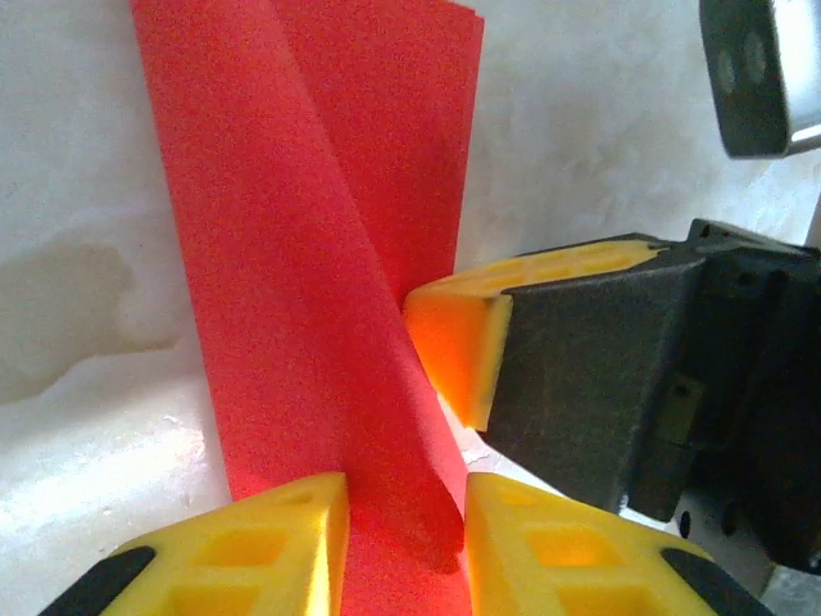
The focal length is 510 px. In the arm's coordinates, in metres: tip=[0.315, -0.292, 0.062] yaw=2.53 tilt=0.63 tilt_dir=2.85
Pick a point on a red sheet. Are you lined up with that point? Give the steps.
Red sheet: pixel (321, 388)
Spot straight below the gripper: (386, 478)
Error right in the image ≈ -0.005 m
Error up in the image ≈ 0.014 m
Image right, in the arm's axes = (cos(yaw), sin(yaw)) = (cos(2.53), sin(2.53)) = (-0.819, 0.574)
Image up, in the arm's axes = (-sin(yaw), cos(yaw)) = (-0.574, -0.819)
Move = error right * image right + error up * image up = -0.005 * (-0.819, 0.574) + 0.014 * (-0.574, -0.819) = (-0.004, -0.014) m
Goal = tip + move = (0.315, -0.292) + (-0.004, -0.014) = (0.311, -0.306) m
Length of the move = sqrt((-0.004)^2 + (-0.014)^2) = 0.015 m
Lined up (within 0.02 m)? 0.015 < 0.02, so yes
